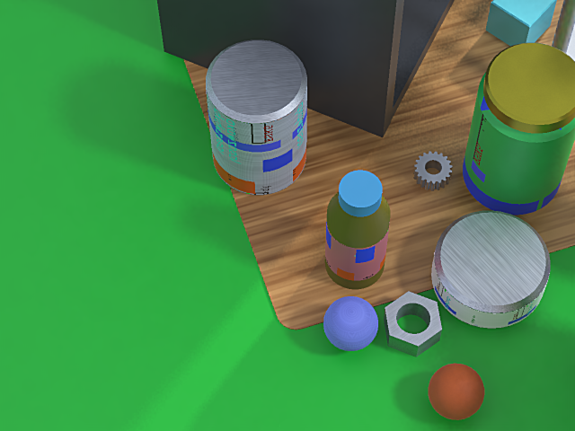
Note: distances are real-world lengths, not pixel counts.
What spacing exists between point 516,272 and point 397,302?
0.089 m

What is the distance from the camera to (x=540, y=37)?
3.776ft

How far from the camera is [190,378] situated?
1003mm

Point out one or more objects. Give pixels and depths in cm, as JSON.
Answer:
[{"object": "gear", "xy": [435, 163], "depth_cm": 108.3}, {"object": "nut", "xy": [417, 309], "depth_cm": 101.7}]

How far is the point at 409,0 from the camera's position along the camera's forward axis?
45.27 inches

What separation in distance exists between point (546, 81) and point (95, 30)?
39.6 centimetres

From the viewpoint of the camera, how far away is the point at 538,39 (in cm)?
115.0

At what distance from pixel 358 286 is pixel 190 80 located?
23.4 centimetres

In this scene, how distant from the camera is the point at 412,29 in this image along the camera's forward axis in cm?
113.5

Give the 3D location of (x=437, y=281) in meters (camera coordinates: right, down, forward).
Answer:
(0.110, 0.049, 1.014)

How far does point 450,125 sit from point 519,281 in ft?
0.546

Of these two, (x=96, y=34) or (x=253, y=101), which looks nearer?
(x=253, y=101)

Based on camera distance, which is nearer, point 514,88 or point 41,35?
point 514,88

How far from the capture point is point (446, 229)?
102.5 cm

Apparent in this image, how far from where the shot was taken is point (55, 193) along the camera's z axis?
1081 millimetres

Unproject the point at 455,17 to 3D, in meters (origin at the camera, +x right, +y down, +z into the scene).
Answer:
(0.141, -0.167, 1.162)

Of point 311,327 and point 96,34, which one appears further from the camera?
point 96,34

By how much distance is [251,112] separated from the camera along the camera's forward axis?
3.227 ft
